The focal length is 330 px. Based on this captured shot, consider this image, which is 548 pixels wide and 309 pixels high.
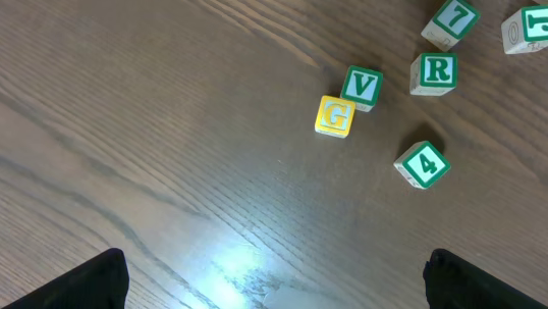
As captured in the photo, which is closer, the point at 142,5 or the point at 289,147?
the point at 289,147

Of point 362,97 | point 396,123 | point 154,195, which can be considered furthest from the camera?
point 154,195

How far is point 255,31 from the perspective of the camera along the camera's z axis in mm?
330

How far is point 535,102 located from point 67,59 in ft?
1.530

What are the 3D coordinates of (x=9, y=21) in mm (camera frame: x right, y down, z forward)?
(-297, -149, 366)

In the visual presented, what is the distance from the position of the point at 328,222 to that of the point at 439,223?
0.329ft

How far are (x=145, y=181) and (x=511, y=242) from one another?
0.350 metres

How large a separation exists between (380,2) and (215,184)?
0.238 m

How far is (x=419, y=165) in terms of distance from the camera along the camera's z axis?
0.277 metres

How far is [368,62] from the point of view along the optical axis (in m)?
0.315

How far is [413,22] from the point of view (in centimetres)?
31.1

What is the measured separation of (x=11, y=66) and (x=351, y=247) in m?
0.412

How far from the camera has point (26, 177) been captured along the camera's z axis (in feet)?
1.164

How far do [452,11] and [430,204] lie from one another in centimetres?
16.9

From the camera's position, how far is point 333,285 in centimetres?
31.1

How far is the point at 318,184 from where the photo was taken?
1.037 feet

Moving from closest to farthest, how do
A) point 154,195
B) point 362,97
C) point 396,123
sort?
point 362,97, point 396,123, point 154,195

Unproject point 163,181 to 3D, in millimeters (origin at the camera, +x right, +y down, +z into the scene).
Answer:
(-112, 27, 335)

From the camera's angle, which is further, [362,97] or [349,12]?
[349,12]

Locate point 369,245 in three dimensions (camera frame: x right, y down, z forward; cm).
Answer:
(8.9, 8.4, 30.8)

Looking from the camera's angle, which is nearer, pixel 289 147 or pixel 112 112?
pixel 289 147

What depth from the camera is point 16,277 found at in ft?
1.153

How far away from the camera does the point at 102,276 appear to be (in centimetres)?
8.4
